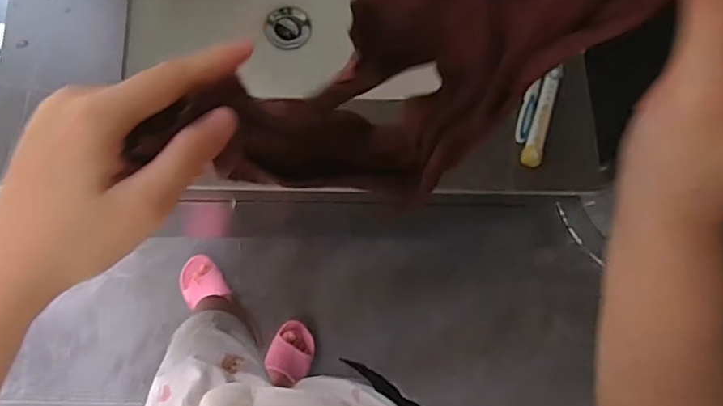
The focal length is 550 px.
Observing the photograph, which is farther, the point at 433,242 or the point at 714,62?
the point at 433,242

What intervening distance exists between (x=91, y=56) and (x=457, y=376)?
1.099 meters

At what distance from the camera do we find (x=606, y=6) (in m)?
0.221

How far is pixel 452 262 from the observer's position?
1.316m

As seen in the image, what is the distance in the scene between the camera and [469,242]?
130.0cm

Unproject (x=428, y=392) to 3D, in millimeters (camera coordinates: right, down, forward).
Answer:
(139, 433, 1354)

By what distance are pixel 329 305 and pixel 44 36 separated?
93.9 centimetres

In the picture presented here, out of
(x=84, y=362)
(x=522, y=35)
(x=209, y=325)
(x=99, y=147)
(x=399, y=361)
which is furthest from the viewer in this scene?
(x=399, y=361)

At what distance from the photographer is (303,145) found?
0.300 m

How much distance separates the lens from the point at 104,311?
48.81 inches

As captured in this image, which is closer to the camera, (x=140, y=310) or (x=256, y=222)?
(x=140, y=310)

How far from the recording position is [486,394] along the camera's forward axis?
4.390 feet

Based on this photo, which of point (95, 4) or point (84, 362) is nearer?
point (95, 4)

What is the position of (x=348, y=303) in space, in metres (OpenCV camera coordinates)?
(-0.042, 0.233, 1.323)

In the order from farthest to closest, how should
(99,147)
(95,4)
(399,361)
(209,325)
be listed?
(399,361) → (209,325) → (95,4) → (99,147)

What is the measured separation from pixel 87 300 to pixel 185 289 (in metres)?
0.254

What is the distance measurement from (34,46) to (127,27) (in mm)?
96

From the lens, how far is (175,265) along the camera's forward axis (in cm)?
128.5

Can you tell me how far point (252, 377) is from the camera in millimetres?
626

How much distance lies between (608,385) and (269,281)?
45.07 inches

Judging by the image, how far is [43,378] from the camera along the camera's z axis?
117.0cm

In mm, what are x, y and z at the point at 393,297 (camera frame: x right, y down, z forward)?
(63, 217, 1337)

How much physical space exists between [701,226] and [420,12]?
135 mm
